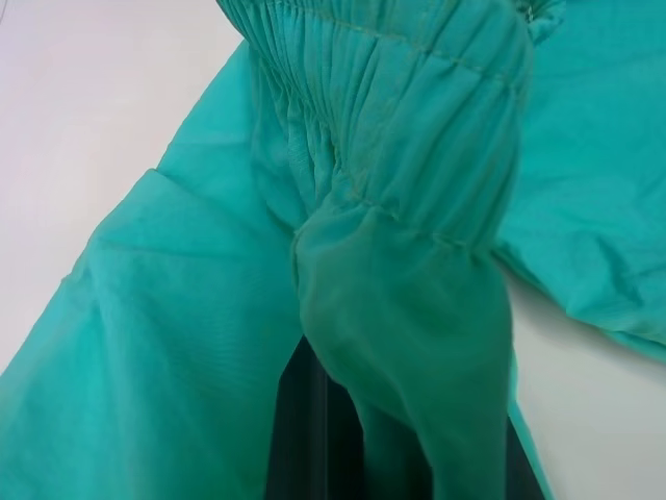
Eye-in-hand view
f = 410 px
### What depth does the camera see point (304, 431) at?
60 millimeters, roughly.

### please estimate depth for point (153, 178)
130 millimeters or so.

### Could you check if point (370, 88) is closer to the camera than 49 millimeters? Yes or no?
no

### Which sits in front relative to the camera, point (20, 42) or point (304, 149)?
Should be point (304, 149).

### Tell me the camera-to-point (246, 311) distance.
98 millimeters from the camera.

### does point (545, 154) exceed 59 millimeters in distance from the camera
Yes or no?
yes

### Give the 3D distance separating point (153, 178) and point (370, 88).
Roughly 86 millimeters.

